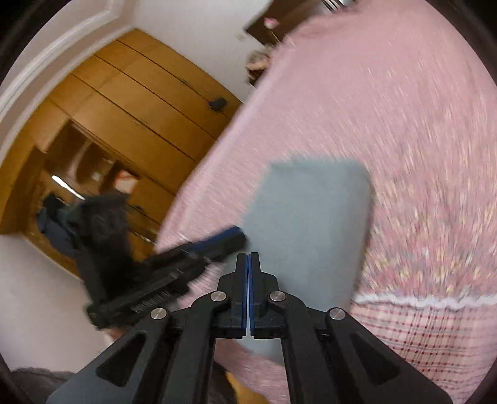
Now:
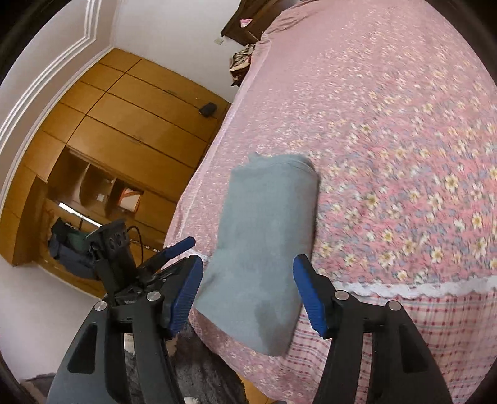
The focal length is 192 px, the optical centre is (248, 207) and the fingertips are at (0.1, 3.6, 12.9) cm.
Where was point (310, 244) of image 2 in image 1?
[360, 255]
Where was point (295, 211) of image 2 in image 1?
[347, 221]
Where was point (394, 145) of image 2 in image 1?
[446, 173]
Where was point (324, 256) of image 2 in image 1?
[380, 269]
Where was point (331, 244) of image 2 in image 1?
[389, 258]
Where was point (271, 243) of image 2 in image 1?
[315, 251]
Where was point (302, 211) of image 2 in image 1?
[355, 221]
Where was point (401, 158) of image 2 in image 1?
[452, 185]
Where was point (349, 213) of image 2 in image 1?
[407, 229]
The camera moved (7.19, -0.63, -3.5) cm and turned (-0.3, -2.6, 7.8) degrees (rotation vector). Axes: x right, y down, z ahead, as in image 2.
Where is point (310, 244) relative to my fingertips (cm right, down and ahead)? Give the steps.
In image 1: (360, 255)
Lens distortion: too large to triangulate
Depth ~ 20.6 cm
Right of the camera ~ 7.0 cm
Down from the camera ~ 4.2 cm
Offset = (right, down, depth) - fingertips = (7.0, 4.2, 20.6) - (0.1, 3.6, 12.9) = (6.9, 0.6, 7.7) cm
Between the fingers? no
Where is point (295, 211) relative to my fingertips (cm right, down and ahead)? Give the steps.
In image 1: (347, 221)
Lens distortion: too large to triangulate
Depth ~ 20.8 cm
Right of the camera = (x - centre x) * depth / focal length = (295 - 248) * 20.8 / 192 = 5.1 cm
Down from the camera = (y - centre y) * depth / focal length = (211 - 207) * 20.8 / 192 = 0.4 cm
Offset = (right, down, depth) - fingertips = (5.1, 0.4, 20.8) - (0.1, 3.6, 12.9) = (5.0, -3.2, 7.9) cm
Between the fingers? no
